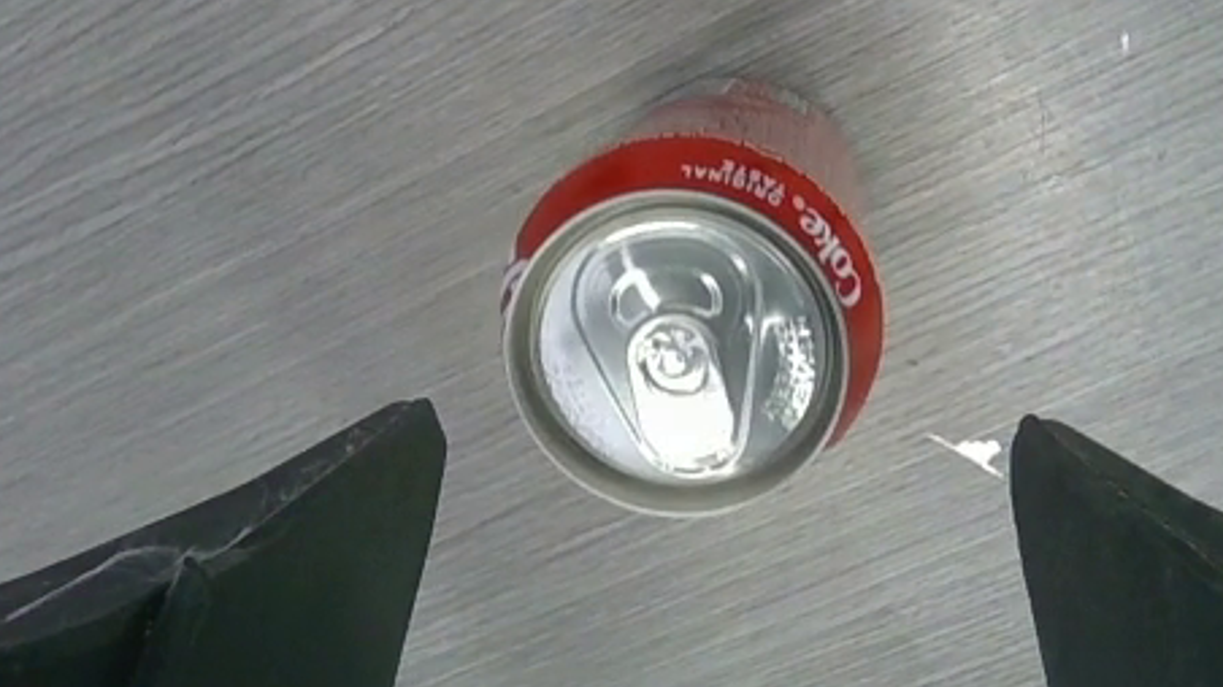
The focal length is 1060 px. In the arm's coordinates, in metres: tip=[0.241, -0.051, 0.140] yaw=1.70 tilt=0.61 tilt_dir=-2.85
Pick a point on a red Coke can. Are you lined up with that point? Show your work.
Red Coke can: at (685, 328)
Where the gripper would land if it went straight down: (737, 383)
Gap right in the picture ≈ -0.008 m
Gap up in the picture ≈ 0.009 m
Picture right, in the arm's axes = (cos(yaw), sin(yaw)) = (cos(1.70), sin(1.70)) = (-0.129, 0.992)
Picture up, in the arm's axes = (-sin(yaw), cos(yaw)) = (-0.992, -0.129)
Move = gap right × picture right + gap up × picture up = -0.008 × (-0.129, 0.992) + 0.009 × (-0.992, -0.129) = (-0.008, -0.009) m
Target = tip + move = (0.241, -0.051) + (-0.008, -0.009) = (0.233, -0.060) m
Length of the move = √((-0.008)² + (-0.009)²) = 0.012 m
Lined up (within 0.02 m)? 0.012 < 0.02, so yes
